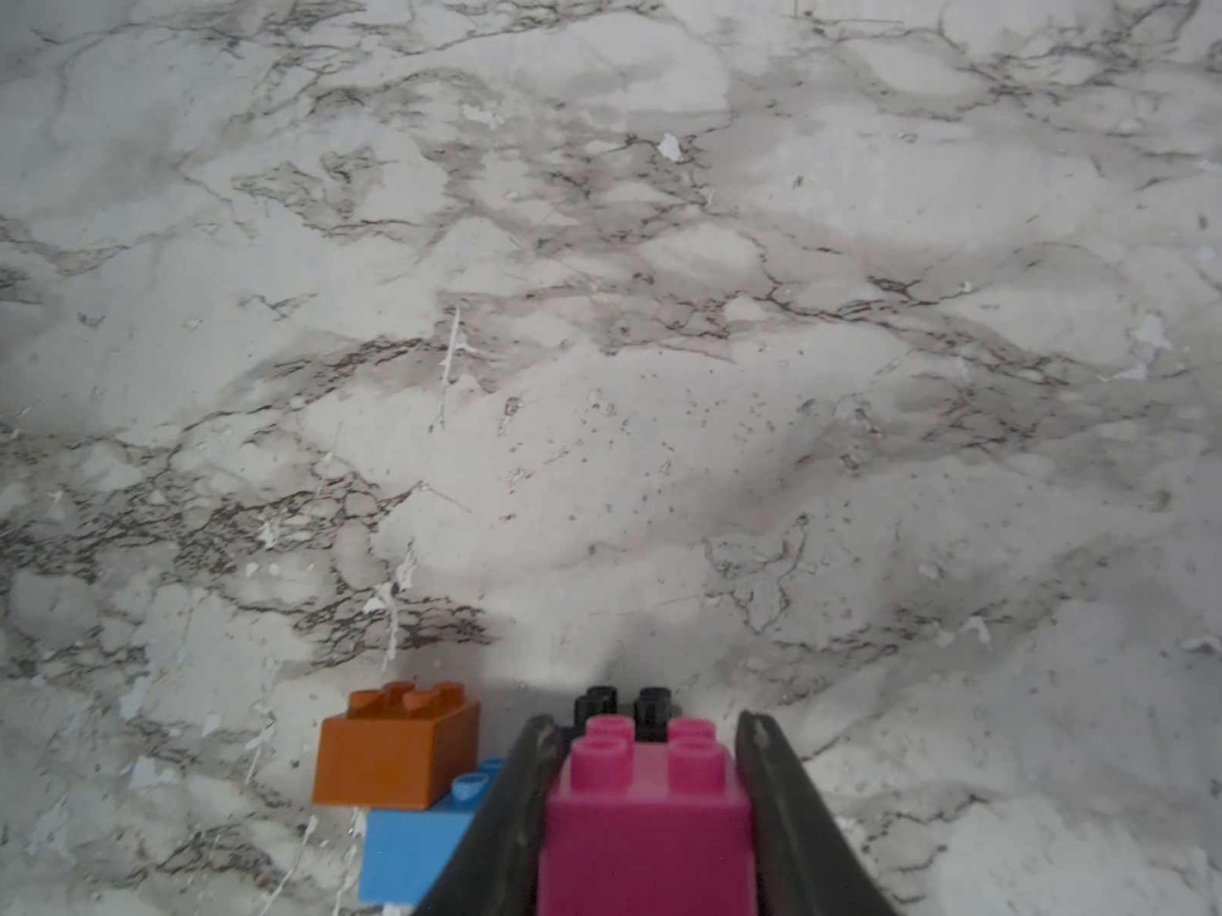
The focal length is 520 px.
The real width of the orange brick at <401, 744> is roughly 4 centimetres.
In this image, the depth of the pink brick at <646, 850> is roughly 7 centimetres.
